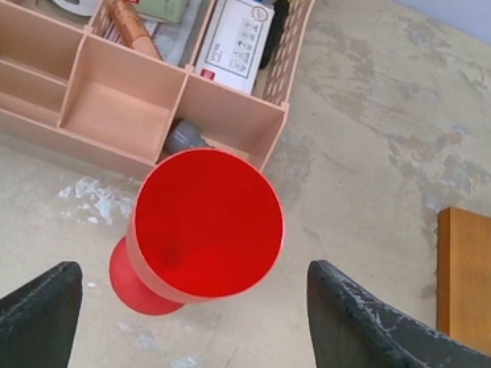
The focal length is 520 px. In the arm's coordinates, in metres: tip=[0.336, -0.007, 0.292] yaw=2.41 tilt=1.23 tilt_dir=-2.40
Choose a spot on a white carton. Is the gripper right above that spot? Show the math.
White carton: at (236, 33)
Going straight down, the gripper lands at: (110, 348)
Error right in the image ≈ 0.088 m
Error up in the image ≈ 0.275 m
Image right, in the arm's axes = (cos(yaw), sin(yaw)) = (cos(2.41), sin(2.41)) = (-0.744, 0.668)
Image up, in the arm's axes = (-sin(yaw), cos(yaw)) = (-0.668, -0.744)
Move = error right · image right + error up · image up = 0.088 · (-0.744, 0.668) + 0.275 · (-0.668, -0.744) = (-0.249, -0.146) m
Target = tip + move = (0.336, -0.007) + (-0.249, -0.146) = (0.087, -0.153) m
Distance to move = √((-0.249)² + (-0.146)²) = 0.289 m
Lined up (within 0.02 m)? 0.289 ≥ 0.02, so no
